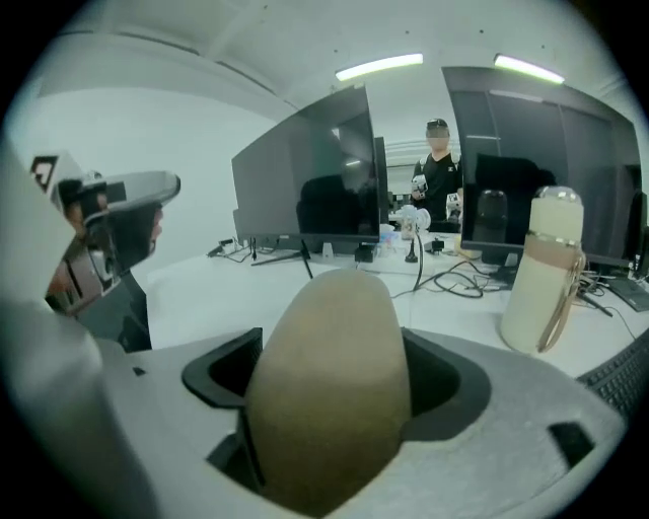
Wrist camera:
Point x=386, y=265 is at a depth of 43.1 centimeters.
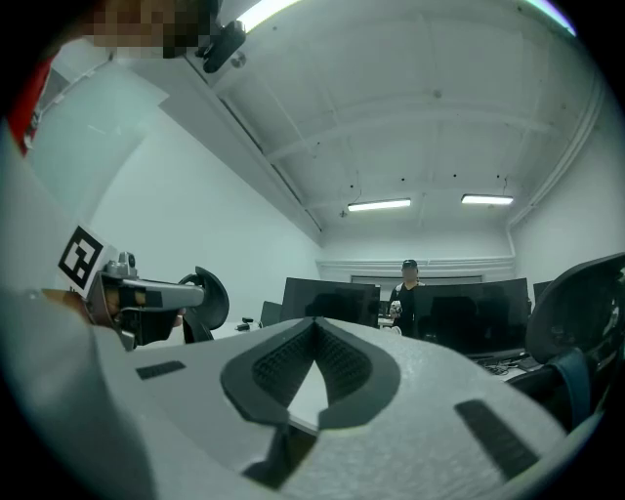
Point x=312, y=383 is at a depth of 47.7 centimeters.
